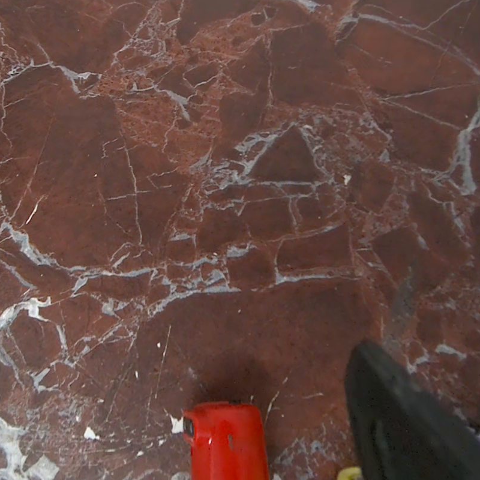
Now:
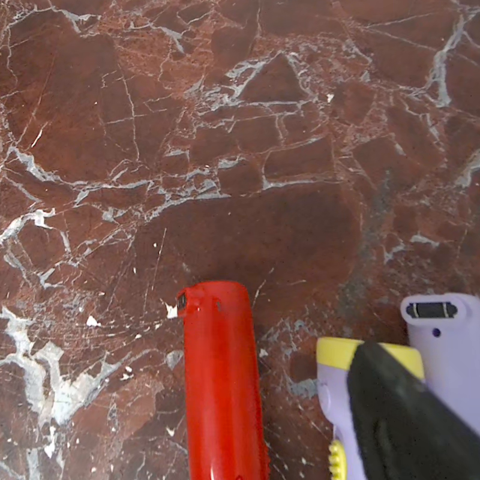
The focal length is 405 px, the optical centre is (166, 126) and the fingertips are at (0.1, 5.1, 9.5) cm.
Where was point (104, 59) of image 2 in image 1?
[104, 124]
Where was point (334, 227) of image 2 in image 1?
[352, 331]
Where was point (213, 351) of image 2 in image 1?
out of view
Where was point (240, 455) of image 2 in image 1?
out of view
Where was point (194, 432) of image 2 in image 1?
out of view
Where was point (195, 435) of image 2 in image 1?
out of view
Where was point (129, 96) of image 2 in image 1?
[132, 169]
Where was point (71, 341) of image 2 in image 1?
[66, 456]
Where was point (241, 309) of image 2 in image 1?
[255, 441]
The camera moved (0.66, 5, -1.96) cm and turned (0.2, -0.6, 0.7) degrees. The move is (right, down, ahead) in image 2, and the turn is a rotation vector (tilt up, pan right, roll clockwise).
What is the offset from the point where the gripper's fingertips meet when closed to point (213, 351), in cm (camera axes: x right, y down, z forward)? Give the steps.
Same point in image 1: out of view, so can't triangulate
Depth: about 19.7 cm
Right of the camera: about 2.3 cm
Down from the camera: about 10.2 cm
Offset = (right, down, depth) - fingertips = (2.3, 10.2, 19.7) - (0.1, 5.1, 9.5) = (2.2, 5.1, 10.2) cm
Between the fingers? no
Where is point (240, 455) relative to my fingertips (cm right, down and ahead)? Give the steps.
Same point in image 1: out of view, so can't triangulate
Depth: about 17.9 cm
Right of the camera: about 3.3 cm
Down from the camera: about 13.5 cm
Offset = (right, down, depth) - fingertips = (3.3, 13.5, 17.9) - (0.1, 5.1, 9.5) = (3.2, 8.4, 8.4) cm
Between the fingers? no
